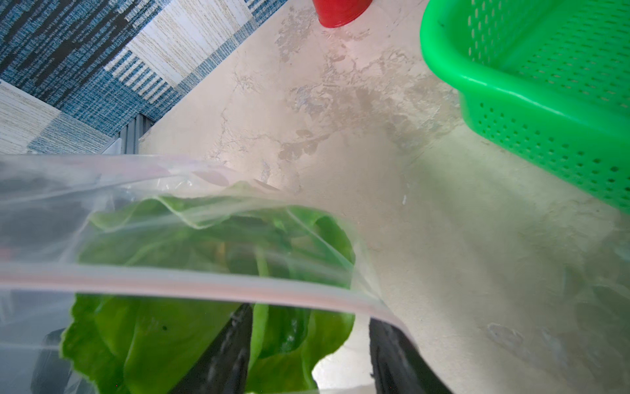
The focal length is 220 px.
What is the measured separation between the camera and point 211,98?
1.452 ft

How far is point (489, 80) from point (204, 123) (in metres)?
0.429

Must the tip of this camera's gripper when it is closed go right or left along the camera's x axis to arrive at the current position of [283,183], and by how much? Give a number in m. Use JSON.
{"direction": "left", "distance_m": 0.038}

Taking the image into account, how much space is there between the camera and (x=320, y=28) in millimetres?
374

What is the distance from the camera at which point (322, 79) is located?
0.327 metres

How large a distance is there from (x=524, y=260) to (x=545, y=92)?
11.5cm

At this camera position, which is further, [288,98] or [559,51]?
[288,98]

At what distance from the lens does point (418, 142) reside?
0.758 feet

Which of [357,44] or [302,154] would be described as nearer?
[302,154]

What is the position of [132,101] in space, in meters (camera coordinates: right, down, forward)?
(-0.440, -0.215, 0.543)

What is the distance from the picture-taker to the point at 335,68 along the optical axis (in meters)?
0.324

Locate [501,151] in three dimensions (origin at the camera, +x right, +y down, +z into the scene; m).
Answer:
(0.169, -0.036, 0.197)

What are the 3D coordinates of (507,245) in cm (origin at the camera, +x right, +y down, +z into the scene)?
(15.3, 3.6, 17.2)

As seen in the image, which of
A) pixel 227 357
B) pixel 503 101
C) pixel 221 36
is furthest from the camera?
pixel 221 36

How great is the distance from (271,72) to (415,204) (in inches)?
12.66

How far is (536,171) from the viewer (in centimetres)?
18.2

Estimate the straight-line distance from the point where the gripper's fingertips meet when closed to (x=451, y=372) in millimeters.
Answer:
137

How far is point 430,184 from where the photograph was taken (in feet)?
0.693

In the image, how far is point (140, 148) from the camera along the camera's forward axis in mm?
496

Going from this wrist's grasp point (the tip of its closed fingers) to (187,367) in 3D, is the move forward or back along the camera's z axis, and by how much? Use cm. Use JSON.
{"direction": "back", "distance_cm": 2.0}

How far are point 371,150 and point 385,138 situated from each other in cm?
1.9

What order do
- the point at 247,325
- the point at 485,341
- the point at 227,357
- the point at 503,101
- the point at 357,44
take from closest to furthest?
the point at 227,357 < the point at 247,325 < the point at 503,101 < the point at 485,341 < the point at 357,44

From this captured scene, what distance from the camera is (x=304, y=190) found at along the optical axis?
26.9 cm

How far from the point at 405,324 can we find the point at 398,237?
0.067 m

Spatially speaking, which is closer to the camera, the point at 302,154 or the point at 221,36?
the point at 302,154

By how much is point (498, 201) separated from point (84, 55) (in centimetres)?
73.0

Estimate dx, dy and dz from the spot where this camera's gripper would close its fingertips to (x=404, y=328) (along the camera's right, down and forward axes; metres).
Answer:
(0.073, 0.048, 0.081)
